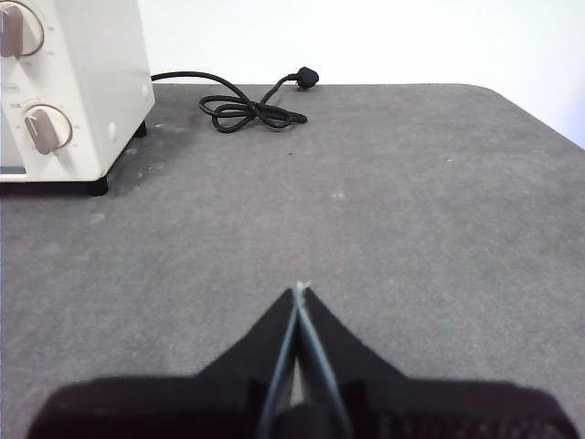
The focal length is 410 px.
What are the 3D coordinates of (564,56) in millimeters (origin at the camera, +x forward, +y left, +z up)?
(721, -463, 284)

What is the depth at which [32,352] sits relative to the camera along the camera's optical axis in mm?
249

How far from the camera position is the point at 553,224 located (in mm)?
388

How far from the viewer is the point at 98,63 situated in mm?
362

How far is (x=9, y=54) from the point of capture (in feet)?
0.962

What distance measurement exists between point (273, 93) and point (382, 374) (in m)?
0.653

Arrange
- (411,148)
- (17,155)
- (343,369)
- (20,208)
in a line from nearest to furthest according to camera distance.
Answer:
(343,369) < (17,155) < (20,208) < (411,148)

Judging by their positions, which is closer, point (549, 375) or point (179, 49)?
point (549, 375)

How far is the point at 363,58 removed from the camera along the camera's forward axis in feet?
2.357

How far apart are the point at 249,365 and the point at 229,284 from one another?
0.227 m

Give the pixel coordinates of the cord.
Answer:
(251,105)

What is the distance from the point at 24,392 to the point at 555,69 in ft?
2.851

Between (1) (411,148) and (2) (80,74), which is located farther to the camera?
(1) (411,148)

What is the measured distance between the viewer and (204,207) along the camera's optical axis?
39.1 cm

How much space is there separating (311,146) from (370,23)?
0.303 metres

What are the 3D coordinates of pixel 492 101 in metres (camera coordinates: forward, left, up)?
(0.686, -0.319, 0.193)

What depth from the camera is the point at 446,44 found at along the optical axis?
2.330 ft

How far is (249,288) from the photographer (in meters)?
0.301
